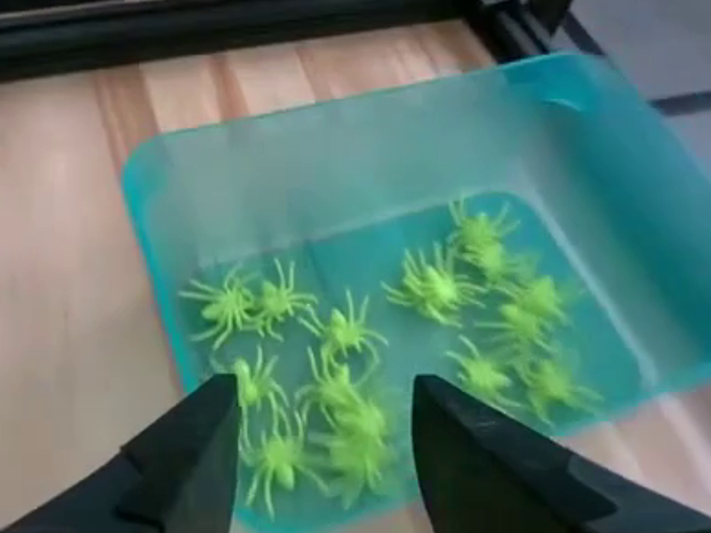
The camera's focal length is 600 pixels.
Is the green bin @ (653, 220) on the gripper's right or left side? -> right
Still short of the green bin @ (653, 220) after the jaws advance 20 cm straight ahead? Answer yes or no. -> no
